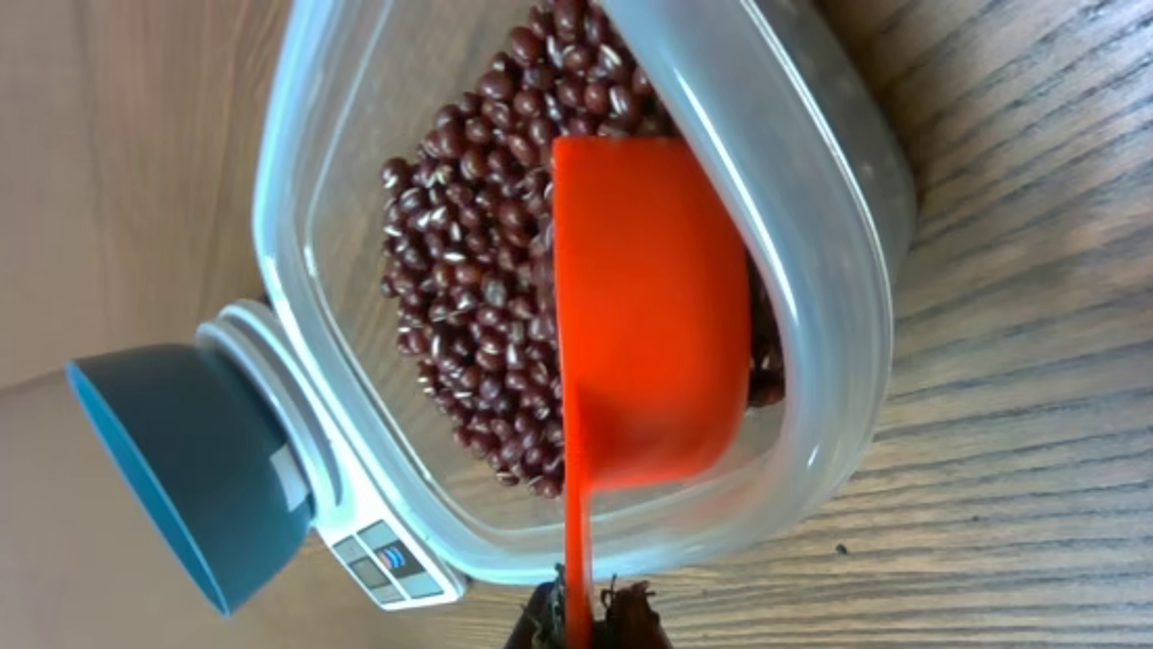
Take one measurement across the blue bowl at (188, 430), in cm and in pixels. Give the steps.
Real span ~ 14.2 cm
Edges: (133, 349), (280, 569)
Span in pixels = sqrt((280 - 133)**2 + (569 - 349)**2) = 265 px
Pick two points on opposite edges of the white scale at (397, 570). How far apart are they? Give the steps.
Real span ~ 20.8 cm
Edges: (219, 317), (427, 605)
Span in pixels = sqrt((427 - 219)**2 + (605 - 317)**2) = 355 px
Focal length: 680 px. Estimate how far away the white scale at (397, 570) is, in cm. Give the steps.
Depth = focal length * real span / span in pixels = 680 * 20.8 / 355 = 39.8 cm
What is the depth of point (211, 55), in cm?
32.4
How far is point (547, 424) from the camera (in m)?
0.168
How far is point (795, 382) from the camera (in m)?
0.080
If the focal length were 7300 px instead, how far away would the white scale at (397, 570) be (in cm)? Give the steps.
Depth = focal length * real span / span in pixels = 7300 * 20.8 / 355 = 427.7 cm
